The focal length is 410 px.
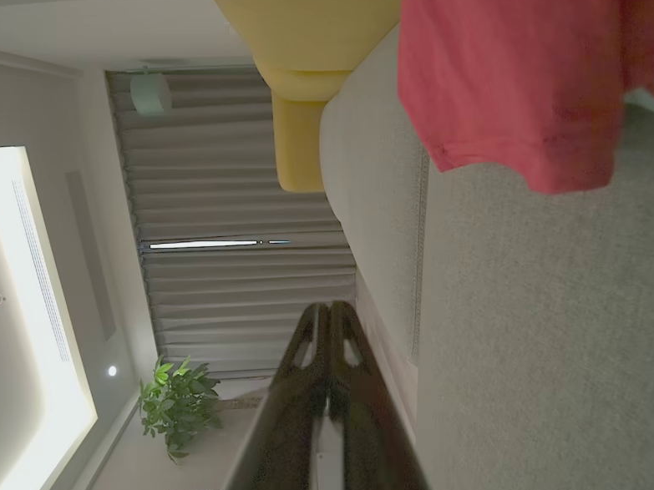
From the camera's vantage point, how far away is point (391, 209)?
2.108 ft

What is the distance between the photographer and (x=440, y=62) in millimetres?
198

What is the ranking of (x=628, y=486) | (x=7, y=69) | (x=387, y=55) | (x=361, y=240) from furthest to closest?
(x=7, y=69) → (x=361, y=240) → (x=387, y=55) → (x=628, y=486)

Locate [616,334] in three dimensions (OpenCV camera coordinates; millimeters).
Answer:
(107, 33, 148)

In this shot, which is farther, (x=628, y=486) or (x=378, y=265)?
(x=378, y=265)

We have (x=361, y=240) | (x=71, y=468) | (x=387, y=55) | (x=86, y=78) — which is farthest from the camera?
(x=86, y=78)

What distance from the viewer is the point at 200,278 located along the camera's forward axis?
12.785 feet

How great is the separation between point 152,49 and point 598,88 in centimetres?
297.2

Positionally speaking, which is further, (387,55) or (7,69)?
(7,69)

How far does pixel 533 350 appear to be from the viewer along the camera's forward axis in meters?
0.198

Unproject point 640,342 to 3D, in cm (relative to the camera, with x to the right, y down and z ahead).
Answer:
(10.9, 3.4, 13.8)

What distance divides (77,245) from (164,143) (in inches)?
43.50

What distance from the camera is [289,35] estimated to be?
0.914m

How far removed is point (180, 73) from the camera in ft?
11.210

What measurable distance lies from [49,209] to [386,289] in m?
3.157

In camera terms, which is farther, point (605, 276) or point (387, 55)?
point (387, 55)

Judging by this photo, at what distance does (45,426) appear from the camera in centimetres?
291.5

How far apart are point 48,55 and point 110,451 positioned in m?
2.969

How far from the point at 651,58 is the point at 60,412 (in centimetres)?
396.3

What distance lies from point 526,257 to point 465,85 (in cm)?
8.8

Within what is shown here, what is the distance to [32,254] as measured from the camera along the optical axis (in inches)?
114.07

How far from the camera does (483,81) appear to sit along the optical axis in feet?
0.546

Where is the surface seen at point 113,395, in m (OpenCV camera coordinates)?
(-1.998, 1.403, 3.706)
